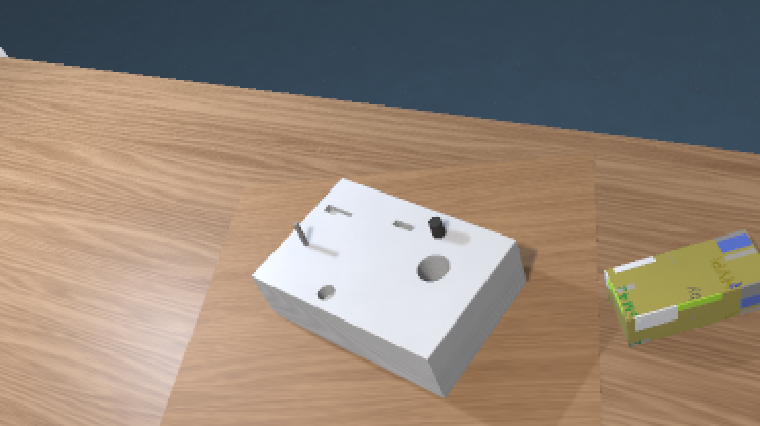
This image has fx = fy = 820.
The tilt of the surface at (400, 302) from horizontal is 0°.
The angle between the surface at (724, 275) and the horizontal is 0°.
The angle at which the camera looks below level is 43°.
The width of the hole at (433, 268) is 2.5 centimeters.
